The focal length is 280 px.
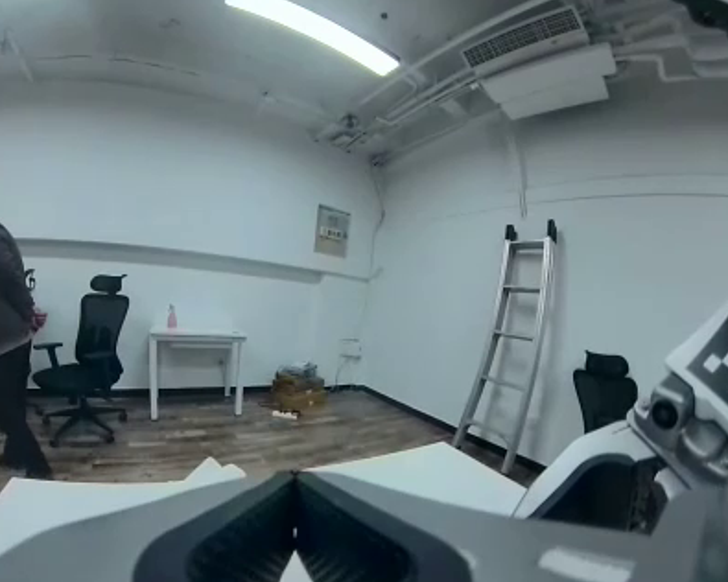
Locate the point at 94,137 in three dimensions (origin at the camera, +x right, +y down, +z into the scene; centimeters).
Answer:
(-202.5, -138.3, 149.2)

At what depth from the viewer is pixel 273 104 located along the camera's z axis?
234.8 cm

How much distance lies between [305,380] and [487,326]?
1658mm

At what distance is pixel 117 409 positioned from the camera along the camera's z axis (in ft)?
4.456

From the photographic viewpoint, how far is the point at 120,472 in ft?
2.937

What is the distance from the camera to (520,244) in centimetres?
202.4

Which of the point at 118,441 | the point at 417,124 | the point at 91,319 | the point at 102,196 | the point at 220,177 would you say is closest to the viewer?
the point at 118,441

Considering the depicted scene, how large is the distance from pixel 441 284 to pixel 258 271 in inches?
66.62

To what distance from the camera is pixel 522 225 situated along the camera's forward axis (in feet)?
7.005

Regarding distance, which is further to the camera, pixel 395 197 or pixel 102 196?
pixel 395 197

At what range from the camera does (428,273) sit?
9.034 ft

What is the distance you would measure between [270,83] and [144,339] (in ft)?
8.203

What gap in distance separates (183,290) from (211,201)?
0.817 metres

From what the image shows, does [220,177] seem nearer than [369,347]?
Yes

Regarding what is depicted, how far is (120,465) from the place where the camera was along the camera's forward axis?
0.945 m

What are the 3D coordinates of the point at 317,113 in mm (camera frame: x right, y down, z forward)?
(-348, -1653, 2411)

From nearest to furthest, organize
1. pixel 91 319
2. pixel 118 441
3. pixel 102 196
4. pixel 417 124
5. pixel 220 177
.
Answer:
pixel 118 441 → pixel 91 319 → pixel 102 196 → pixel 220 177 → pixel 417 124

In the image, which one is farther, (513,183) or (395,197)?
(395,197)

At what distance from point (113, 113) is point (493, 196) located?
3.211m

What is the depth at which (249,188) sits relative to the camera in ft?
7.832

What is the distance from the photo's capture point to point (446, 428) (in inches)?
91.64

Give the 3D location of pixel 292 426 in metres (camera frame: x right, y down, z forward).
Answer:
(-0.527, 1.050, 1.939)

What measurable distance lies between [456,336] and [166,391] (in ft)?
8.595
